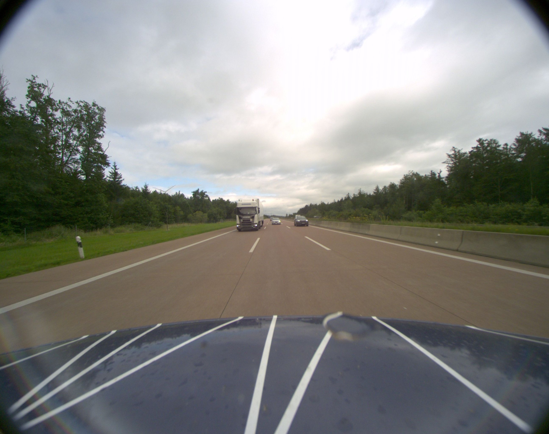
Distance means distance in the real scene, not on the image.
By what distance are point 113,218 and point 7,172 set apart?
15.7 m

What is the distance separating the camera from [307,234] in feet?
57.3

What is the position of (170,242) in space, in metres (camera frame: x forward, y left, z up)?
(14.54, 7.90, -1.75)

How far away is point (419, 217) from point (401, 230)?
5528 cm

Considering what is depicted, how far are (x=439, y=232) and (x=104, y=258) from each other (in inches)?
603

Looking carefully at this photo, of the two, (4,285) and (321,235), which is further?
(321,235)

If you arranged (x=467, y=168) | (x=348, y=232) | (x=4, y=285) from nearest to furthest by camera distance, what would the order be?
(x=4, y=285), (x=348, y=232), (x=467, y=168)

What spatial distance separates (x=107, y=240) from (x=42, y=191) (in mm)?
19629

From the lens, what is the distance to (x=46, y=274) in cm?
647

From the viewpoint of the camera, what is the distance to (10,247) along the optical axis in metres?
18.4

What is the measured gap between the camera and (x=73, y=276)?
20.4ft

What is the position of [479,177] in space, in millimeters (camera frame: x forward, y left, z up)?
(61111, -64588, 13071)

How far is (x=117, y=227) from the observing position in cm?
3761

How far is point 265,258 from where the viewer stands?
7.82 meters

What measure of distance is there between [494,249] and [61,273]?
14.5 meters

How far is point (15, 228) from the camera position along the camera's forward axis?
87.7ft

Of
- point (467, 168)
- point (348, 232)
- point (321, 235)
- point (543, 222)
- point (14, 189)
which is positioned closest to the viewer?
point (321, 235)

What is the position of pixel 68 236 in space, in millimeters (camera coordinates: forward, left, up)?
(23592, 25287, -2079)

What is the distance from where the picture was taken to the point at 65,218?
35.2 m

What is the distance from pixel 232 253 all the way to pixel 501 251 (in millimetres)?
9698

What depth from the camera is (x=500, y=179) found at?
57649 millimetres

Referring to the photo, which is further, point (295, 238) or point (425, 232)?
point (295, 238)

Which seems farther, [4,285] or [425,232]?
[425,232]
